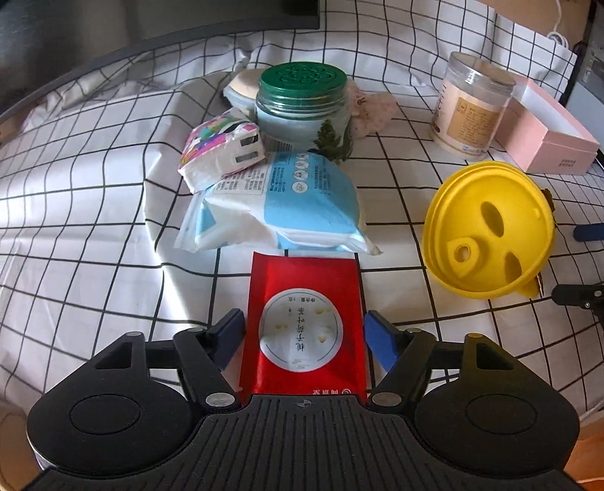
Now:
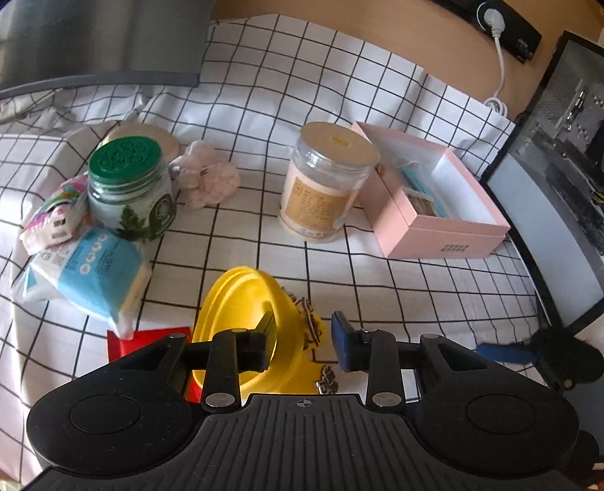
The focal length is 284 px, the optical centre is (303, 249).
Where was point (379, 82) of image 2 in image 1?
[462, 23]
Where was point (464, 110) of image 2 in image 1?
[534, 44]
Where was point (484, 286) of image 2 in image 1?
[591, 198]
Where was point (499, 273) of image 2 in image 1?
[596, 188]
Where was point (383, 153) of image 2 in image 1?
hidden
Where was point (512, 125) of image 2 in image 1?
[574, 55]
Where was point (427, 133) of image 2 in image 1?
[508, 67]
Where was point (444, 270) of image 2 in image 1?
[563, 184]
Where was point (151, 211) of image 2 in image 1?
[345, 129]
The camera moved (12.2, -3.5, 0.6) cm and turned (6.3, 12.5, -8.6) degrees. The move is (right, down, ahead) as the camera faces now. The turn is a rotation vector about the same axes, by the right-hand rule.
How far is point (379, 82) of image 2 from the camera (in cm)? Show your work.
In image 1: (462, 23)
Lens distortion: too large to triangulate
Estimated depth: about 39.1 cm
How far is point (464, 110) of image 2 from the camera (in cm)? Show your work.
In image 1: (534, 44)
Lens distortion: too large to triangulate
Estimated depth: about 41.0 cm
